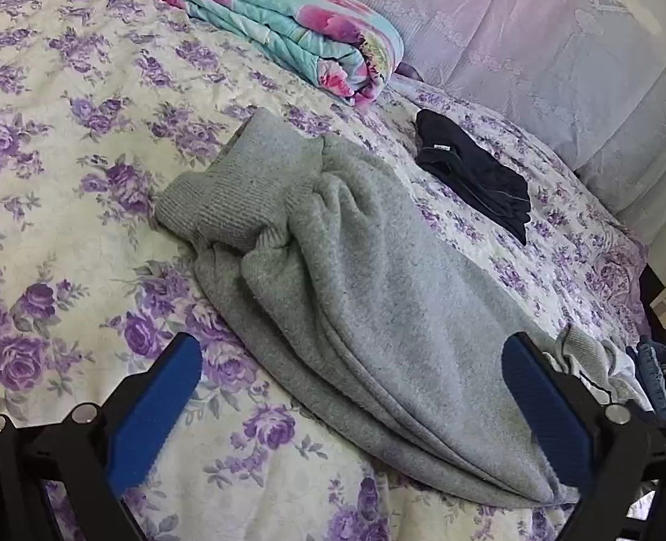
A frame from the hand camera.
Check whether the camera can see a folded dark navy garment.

yes

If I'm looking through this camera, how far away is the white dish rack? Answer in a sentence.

I don't see any white dish rack in this image.

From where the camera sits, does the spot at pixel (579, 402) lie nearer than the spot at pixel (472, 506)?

yes

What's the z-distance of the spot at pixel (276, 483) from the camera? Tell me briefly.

Estimated at 0.121 m.

